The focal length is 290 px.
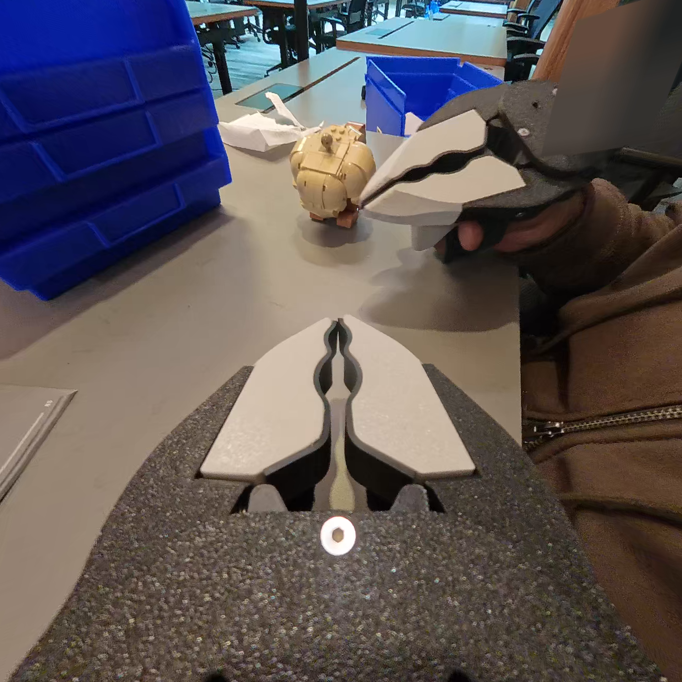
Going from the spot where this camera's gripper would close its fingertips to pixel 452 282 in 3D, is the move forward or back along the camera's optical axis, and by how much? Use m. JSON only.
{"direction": "forward", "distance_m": 0.114}

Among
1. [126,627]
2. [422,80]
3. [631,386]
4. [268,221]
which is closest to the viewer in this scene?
[126,627]

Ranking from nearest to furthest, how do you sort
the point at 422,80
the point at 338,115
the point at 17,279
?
the point at 17,279
the point at 422,80
the point at 338,115

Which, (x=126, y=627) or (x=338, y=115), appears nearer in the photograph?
(x=126, y=627)

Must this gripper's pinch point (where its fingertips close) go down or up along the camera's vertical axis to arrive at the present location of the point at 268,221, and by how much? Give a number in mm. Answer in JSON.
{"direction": "up", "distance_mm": 119}

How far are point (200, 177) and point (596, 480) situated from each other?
14.35 inches

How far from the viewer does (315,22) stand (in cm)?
337.4

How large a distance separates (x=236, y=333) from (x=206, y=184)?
0.548 feet

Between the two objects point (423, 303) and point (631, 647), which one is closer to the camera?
point (631, 647)

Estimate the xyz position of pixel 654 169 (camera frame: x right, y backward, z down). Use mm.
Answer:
(608, -555, -333)

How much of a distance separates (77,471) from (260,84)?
1.164 metres

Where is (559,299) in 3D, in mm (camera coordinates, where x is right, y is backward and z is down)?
(210, -275, -39)

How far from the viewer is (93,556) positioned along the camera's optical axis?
0.166 ft

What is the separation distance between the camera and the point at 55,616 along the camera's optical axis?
0.395ft

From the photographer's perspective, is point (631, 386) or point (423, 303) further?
point (423, 303)

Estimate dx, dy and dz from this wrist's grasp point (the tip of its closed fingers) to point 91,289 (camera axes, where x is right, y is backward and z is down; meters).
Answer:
(-0.205, -0.092, -0.033)

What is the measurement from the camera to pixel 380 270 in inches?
10.39

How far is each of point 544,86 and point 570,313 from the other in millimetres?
154

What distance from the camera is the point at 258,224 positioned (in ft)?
0.992

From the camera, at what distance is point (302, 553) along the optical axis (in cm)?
4.8

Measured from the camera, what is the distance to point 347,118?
0.733 meters

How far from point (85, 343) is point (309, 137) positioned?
24.6 centimetres

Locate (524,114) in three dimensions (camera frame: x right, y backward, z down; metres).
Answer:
(0.111, -0.173, -0.137)

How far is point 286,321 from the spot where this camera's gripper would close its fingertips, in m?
0.089

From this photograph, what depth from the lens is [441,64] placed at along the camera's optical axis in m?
0.625

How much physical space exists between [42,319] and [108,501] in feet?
0.522

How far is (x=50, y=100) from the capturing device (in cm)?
16.8
